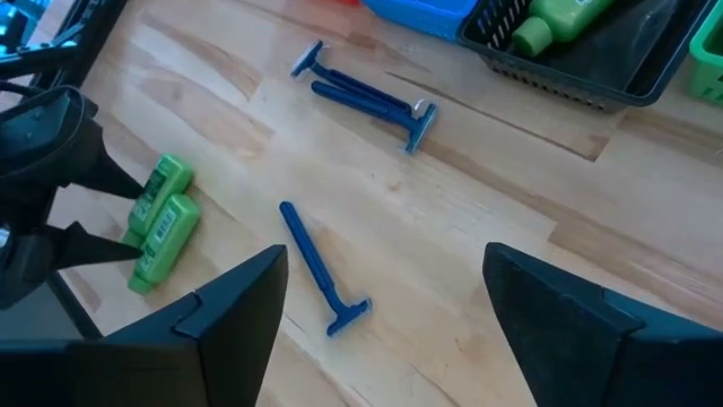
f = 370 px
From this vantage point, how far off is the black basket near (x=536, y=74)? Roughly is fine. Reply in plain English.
The distance between the lens and the black basket near (x=536, y=74) is 21 cm.
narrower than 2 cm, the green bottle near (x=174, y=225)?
no
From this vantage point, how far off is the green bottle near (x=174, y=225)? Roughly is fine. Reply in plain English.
From where the picture was taken, the green bottle near (x=174, y=225) is about 34 cm away.
